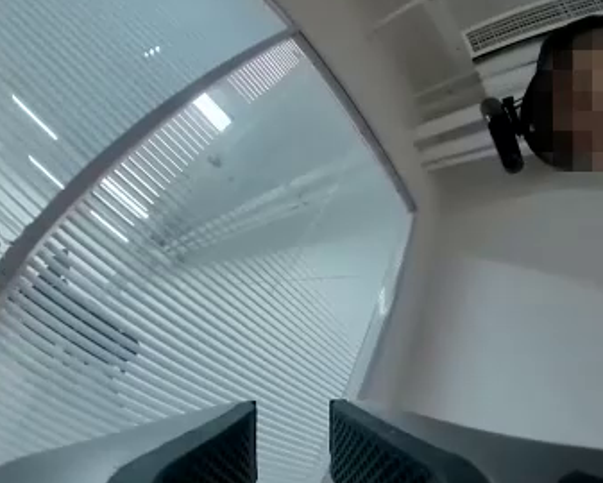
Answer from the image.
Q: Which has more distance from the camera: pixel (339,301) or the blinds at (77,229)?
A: Pixel (339,301)
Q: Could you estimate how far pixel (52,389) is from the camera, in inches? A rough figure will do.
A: 12 in
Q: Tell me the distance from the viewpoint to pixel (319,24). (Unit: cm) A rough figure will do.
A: 95 cm
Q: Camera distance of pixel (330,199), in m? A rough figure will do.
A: 0.85 m
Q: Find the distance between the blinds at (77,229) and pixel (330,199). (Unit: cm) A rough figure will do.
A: 68 cm
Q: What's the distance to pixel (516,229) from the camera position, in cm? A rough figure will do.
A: 117 cm
